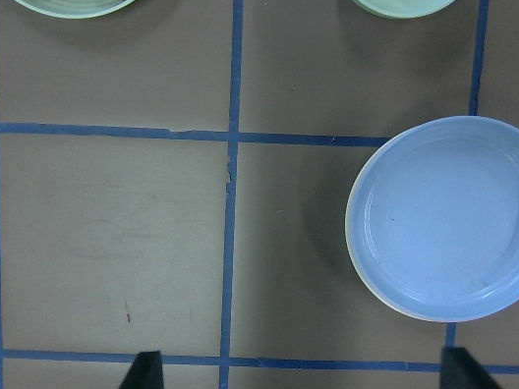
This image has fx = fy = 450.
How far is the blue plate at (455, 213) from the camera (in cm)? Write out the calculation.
True span ~ 20.7 cm
Edge pixels: (456, 117), (456, 320)
Apparent span = 320 - 117 = 203 px
Depth = focal length * true span / apparent span = 450 * 20.7 / 203 = 45.9 cm
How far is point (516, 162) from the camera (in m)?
0.450
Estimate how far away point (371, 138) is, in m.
0.471
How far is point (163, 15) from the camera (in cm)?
45.2
